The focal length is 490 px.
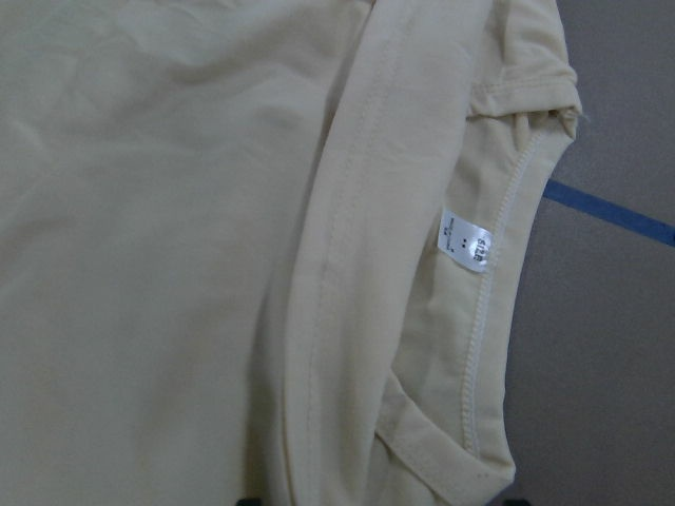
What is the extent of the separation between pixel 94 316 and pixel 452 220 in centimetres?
14.7

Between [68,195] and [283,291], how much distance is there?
9.5 centimetres

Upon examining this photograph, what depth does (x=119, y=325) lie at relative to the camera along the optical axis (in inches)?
7.12

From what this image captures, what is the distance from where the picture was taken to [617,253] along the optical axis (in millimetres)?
215

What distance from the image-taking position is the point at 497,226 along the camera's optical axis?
0.211m

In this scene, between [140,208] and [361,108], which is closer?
[140,208]

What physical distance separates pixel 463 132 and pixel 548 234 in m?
0.059

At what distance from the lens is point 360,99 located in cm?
21.8

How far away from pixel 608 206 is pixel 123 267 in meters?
0.211

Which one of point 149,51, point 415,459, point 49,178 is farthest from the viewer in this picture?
point 149,51

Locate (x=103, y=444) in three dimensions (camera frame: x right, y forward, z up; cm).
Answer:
(-8.1, 16.7, -6.6)

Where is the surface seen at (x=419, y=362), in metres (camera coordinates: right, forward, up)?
(0.031, 0.189, -0.043)

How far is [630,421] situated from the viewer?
192 mm

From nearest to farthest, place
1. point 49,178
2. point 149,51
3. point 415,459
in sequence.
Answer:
point 415,459
point 49,178
point 149,51

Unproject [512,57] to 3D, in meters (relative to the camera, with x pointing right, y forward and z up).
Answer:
(0.086, 0.242, 0.096)

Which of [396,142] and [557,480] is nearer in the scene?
[557,480]

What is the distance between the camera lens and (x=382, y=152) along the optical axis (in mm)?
211

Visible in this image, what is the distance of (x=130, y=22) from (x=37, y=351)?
5.79 inches

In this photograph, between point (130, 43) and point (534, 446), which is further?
point (130, 43)

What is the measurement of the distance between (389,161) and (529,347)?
0.096 m

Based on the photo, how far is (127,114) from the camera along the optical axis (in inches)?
8.19

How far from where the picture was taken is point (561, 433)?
0.617 ft

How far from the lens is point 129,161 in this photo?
0.665 feet
